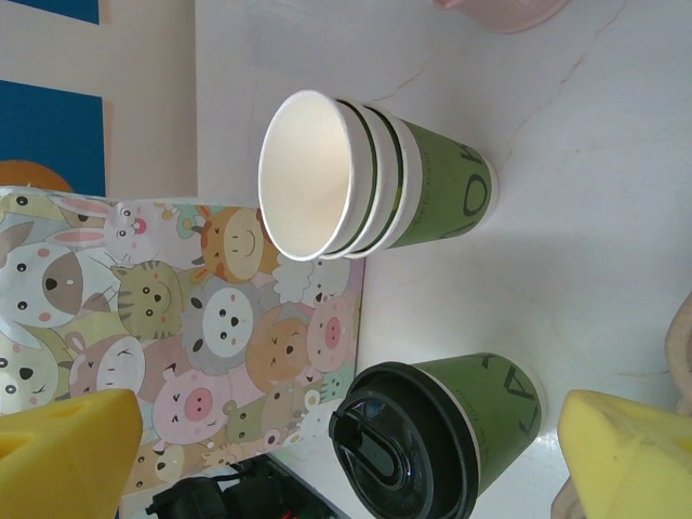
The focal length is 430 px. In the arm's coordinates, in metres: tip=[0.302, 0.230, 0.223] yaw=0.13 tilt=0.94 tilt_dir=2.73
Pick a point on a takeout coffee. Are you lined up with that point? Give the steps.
Takeout coffee: pixel (438, 443)
Spot straight below the gripper: (643, 311)
Error right in the picture ≈ -0.049 m
Error up in the picture ≈ -0.055 m
Picture right, in the arm's axes = (cos(yaw), sin(yaw)) = (cos(0.13), sin(0.13)) = (0.992, 0.130)
Picture up, in the arm's axes = (-sin(yaw), cos(yaw)) = (-0.130, 0.992)
Move = error right × picture right + error up × picture up = -0.049 × (0.992, 0.130) + (-0.055) × (-0.130, 0.992) = (-0.041, -0.061) m
New position = tip + move = (0.302, 0.230) + (-0.041, -0.061) = (0.261, 0.169) m
Distance to move = √((-0.041)² + (-0.061)²) = 0.073 m
Lined up (within 0.02 m)? 0.073 ≥ 0.02, so no
